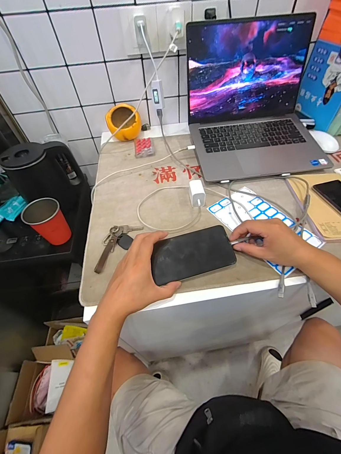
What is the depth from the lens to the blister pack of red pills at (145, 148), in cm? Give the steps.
Edge pixels: (134, 148), (154, 148)
Real span parallel to the image plane ~ 5.8 cm
Span in the image = 154 - 134 = 20 px
Focal length ~ 210 px
Distance = focal length * real span / span in the image = 210 * 5.8 / 20 = 60.9 cm
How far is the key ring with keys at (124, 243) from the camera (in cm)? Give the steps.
Edge pixels: (129, 225), (94, 272)
Real span parallel to the image plane ~ 11.0 cm
Span in the image = sqrt((129 - 94)**2 + (272 - 225)**2) = 59 px
Distance = focal length * real span / span in the image = 210 * 11.0 / 59 = 39.2 cm
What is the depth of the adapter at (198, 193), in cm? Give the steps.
Edge pixels: (194, 179), (199, 207)
Real span parallel to the image plane ~ 6.0 cm
Span in the image = sqrt((199 - 194)**2 + (207 - 179)**2) = 28 px
Distance = focal length * real span / span in the image = 210 * 6.0 / 28 = 45.0 cm
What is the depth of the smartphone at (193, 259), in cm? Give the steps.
Edge pixels: (151, 267), (232, 245)
Real span parallel to the image plane ~ 14.4 cm
Span in the image = sqrt((232 - 151)**2 + (267 - 245)**2) = 84 px
Distance = focal length * real span / span in the image = 210 * 14.4 / 84 = 36.0 cm
